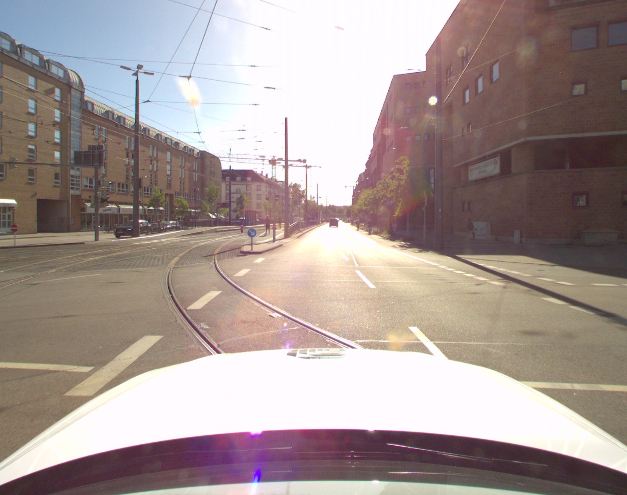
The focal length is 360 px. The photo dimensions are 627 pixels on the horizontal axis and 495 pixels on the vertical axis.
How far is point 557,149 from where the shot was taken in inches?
957

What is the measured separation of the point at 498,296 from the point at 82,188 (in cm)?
5729

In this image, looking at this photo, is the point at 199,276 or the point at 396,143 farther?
the point at 396,143

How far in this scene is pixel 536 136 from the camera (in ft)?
70.2

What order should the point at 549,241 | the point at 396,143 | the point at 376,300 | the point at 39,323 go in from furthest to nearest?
1. the point at 396,143
2. the point at 549,241
3. the point at 376,300
4. the point at 39,323

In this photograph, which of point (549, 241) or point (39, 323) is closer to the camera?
point (39, 323)

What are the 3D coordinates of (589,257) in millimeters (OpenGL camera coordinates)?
(11755, -372, -15325)

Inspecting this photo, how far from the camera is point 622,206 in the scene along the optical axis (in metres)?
20.4

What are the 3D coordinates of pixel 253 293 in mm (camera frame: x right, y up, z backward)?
(-1301, -960, -7871)

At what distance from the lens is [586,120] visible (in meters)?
20.5

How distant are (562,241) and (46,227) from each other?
58031mm

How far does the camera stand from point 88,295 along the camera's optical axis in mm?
7636

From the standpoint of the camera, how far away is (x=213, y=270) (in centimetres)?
1176

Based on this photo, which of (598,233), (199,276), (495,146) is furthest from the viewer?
(495,146)

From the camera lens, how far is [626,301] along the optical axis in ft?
23.3

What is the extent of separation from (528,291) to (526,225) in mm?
16614

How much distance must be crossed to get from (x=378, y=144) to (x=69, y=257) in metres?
62.1

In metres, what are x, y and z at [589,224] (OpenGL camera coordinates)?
(16.24, 1.38, -20.98)

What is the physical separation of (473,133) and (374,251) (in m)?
17.1

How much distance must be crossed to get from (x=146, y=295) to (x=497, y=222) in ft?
81.6

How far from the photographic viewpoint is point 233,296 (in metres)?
7.52

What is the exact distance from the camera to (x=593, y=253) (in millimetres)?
16756

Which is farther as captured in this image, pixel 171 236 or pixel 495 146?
pixel 171 236
